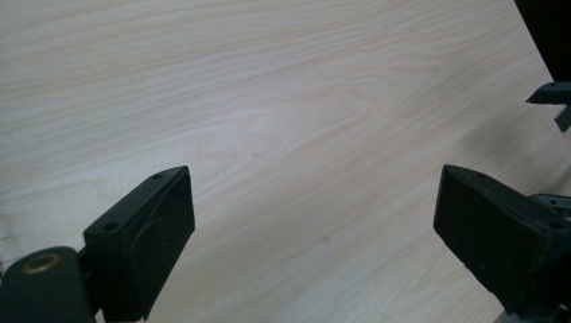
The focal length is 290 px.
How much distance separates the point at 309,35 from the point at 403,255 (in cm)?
20.9

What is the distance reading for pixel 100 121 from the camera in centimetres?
18.9

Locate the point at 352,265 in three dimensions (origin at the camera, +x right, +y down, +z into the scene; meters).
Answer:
(0.053, 0.083, 0.233)

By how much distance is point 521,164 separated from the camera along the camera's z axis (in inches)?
12.91

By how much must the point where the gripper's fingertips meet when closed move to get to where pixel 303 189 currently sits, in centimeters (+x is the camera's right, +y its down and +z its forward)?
(0.4, 1.4, 11.6)

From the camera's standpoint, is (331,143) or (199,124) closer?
(199,124)

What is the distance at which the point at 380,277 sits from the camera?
0.240 m

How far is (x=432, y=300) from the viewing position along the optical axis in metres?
0.254

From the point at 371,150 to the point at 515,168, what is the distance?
0.627ft

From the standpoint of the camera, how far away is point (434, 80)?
11.91 inches

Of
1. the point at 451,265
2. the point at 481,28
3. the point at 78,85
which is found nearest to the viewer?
the point at 78,85

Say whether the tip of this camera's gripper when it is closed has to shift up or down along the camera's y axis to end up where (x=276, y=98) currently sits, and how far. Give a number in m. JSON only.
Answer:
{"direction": "up", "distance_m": 0.058}

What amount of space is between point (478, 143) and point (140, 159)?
0.324 meters

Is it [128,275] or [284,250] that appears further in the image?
[284,250]

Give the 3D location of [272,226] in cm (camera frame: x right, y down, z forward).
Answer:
(-1.0, 4.8, 21.6)

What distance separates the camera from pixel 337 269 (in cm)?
22.8

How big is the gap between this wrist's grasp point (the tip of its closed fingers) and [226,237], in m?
0.113

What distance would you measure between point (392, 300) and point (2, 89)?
309 millimetres

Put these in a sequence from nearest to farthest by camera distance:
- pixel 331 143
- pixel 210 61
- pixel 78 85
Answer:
pixel 78 85 → pixel 210 61 → pixel 331 143

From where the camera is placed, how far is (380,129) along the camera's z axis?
0.875ft

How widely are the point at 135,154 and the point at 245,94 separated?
90mm

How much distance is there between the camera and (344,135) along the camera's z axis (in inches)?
9.91

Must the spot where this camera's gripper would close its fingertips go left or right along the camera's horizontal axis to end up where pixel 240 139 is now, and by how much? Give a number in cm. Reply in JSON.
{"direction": "left", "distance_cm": 4.4}

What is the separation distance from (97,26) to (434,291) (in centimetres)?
33.7

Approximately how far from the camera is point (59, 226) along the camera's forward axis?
0.172m

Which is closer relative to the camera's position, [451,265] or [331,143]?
[331,143]

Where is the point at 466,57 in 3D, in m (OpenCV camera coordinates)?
(0.204, -0.118, 0.327)
